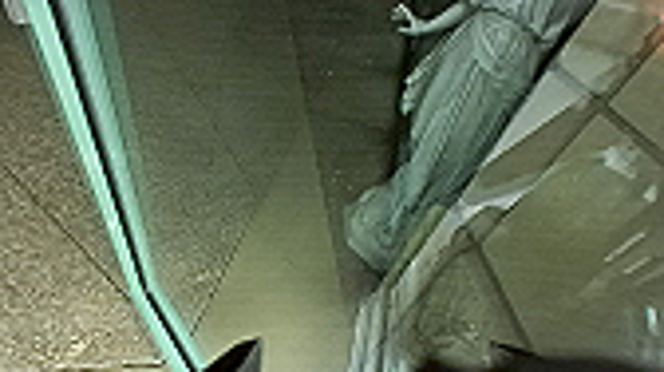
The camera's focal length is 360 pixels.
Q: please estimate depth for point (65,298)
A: Depth: 1.137 m.
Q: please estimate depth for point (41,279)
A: Depth: 1.134 m.
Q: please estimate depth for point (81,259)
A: Depth: 1.185 m.
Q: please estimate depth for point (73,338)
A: Depth: 1.107 m.
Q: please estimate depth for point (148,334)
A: Depth: 1.170 m.
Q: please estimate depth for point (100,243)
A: Depth: 1.209 m.
